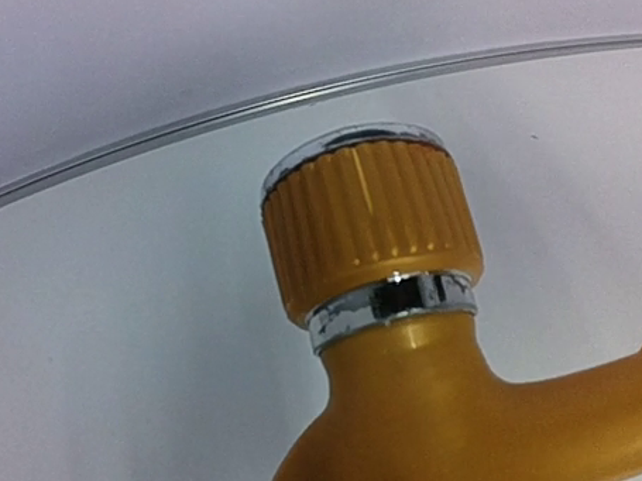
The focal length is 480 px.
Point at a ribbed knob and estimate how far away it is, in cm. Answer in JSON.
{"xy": [364, 206], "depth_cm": 7.5}
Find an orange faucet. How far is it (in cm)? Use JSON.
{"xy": [424, 443], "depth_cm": 6.8}
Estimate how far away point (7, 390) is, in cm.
28.9
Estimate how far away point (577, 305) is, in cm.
27.5
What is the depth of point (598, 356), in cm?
25.6
